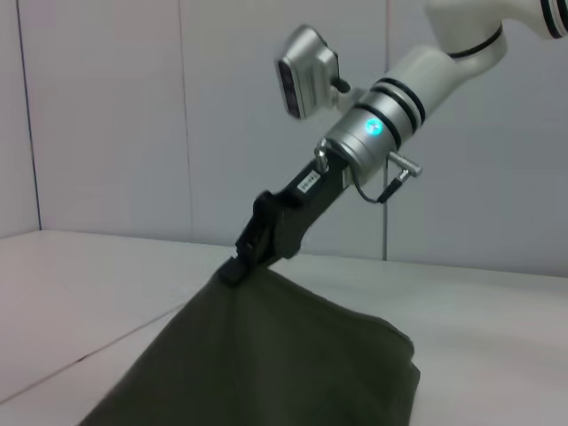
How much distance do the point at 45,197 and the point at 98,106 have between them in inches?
9.39

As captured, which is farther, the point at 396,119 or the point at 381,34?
the point at 381,34

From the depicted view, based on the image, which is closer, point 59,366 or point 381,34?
point 59,366

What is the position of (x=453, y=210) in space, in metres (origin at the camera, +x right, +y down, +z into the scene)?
(0.266, -0.009, 0.825)

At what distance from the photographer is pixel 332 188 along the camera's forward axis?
0.491 metres

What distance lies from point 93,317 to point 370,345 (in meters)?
0.343

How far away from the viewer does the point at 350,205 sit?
898 millimetres

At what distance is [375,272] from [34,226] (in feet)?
2.436

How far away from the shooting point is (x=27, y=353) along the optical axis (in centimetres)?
55.5

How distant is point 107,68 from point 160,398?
77.5 cm

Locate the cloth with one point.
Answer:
(267, 356)

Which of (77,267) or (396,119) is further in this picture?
(77,267)

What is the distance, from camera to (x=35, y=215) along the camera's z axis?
114.9 centimetres

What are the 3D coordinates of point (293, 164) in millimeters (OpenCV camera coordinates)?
(27, -89, 925)

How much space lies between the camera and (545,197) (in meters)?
0.769

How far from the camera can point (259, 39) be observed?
2.966 ft

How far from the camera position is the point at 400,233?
34.06 inches

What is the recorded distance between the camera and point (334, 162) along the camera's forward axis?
48.6cm
